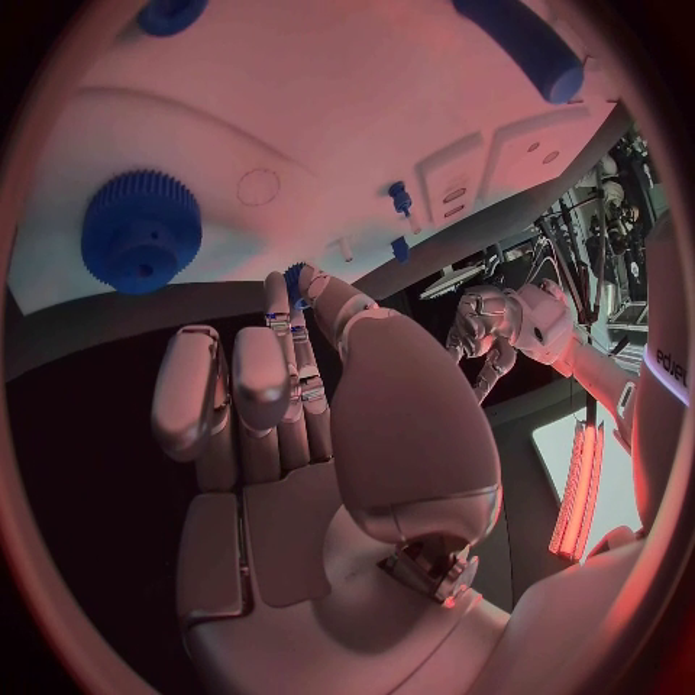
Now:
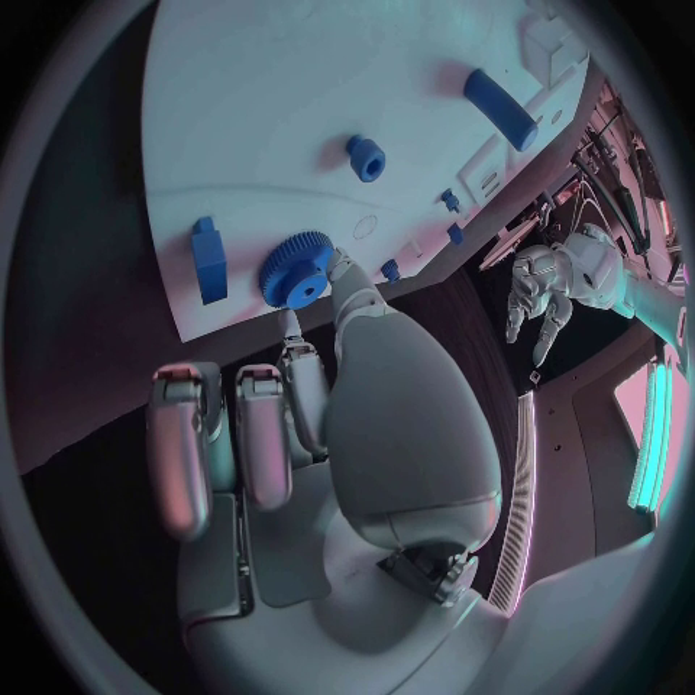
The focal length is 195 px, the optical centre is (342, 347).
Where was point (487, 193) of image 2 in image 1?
[447, 212]
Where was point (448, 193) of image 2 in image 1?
[399, 186]
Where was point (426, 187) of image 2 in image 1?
[371, 165]
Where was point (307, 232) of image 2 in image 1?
[154, 173]
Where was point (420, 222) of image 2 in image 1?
[355, 215]
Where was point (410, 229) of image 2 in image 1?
[340, 220]
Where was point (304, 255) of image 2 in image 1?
[141, 209]
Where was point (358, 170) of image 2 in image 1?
moved
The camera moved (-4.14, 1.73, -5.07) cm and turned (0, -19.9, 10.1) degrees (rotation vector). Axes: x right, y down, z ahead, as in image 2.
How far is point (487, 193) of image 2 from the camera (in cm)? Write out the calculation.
In image 1: (447, 212)
Lens distortion: too large to triangulate
Depth ≈ 18.3 cm
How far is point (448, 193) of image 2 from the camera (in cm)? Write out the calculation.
In image 1: (399, 186)
Lens distortion: too large to triangulate
Depth ≈ 15.7 cm
